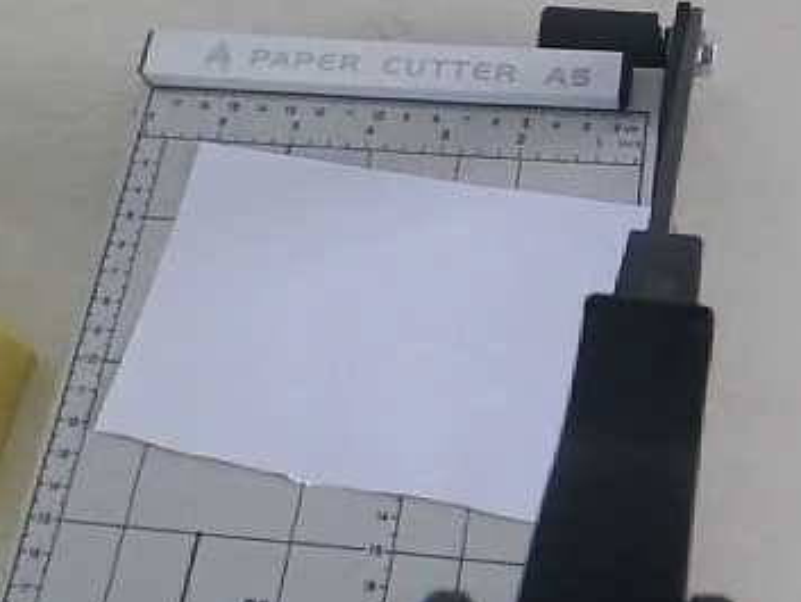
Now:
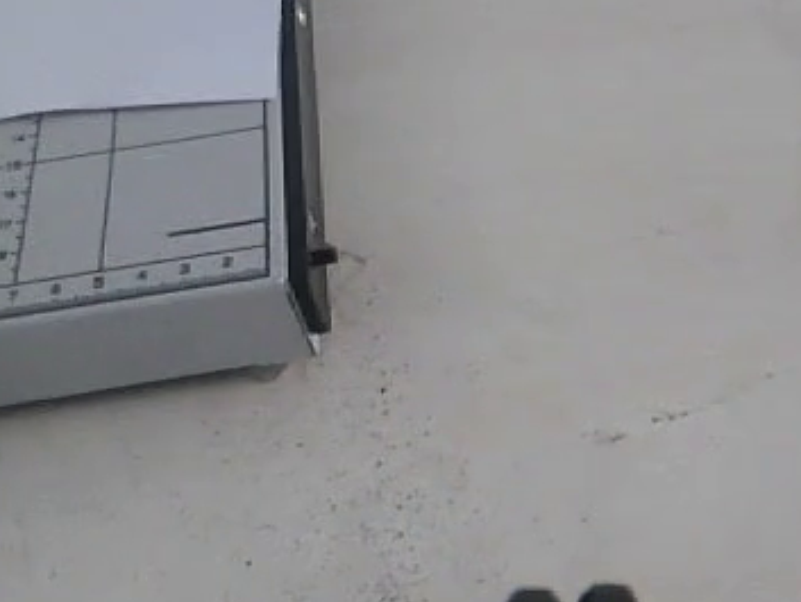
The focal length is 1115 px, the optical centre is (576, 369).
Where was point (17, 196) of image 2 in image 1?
[376, 590]
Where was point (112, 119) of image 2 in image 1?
[464, 519]
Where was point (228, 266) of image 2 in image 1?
out of view
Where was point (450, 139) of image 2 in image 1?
[760, 535]
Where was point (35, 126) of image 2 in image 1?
[396, 505]
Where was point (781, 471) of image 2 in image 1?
out of view
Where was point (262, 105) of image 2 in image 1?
hidden
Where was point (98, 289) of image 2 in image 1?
out of view
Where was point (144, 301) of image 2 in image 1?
out of view
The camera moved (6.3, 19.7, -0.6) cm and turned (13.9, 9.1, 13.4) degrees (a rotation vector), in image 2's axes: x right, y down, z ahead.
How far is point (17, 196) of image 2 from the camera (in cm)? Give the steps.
Match in image 1: (376, 590)
Lens distortion: small
Without the rotation = (376, 590) rotated by (-13.9, -9.1, -13.4) degrees = (260, 976)
Disparity in y = 976 - 196 = 780 px
Pixels from centre = 976 - 369 = 607 px
Depth = (focal length · move down - pixels from centre · move ahead) / disparity = (1115 · 19.7 - 607 · (-0.6)) / 780 = (21965.5 - (-364.2)) / 780 = 22329.7 / 780 = 28.6 cm
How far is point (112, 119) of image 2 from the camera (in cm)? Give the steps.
Match in image 1: (464, 519)
Lens distortion: small
Without the rotation = (464, 519) rotated by (-13.9, -9.1, -13.4) degrees = (343, 863)
Disparity in y = 863 - 119 = 744 px
Pixels from centre = 863 - 369 = 494 px
Depth = (focal length · move down - pixels from centre · move ahead) / disparity = (1115 · 19.7 - 494 · (-0.6)) / 744 = (21965.5 - (-296.4)) / 744 = 22261.9 / 744 = 29.9 cm
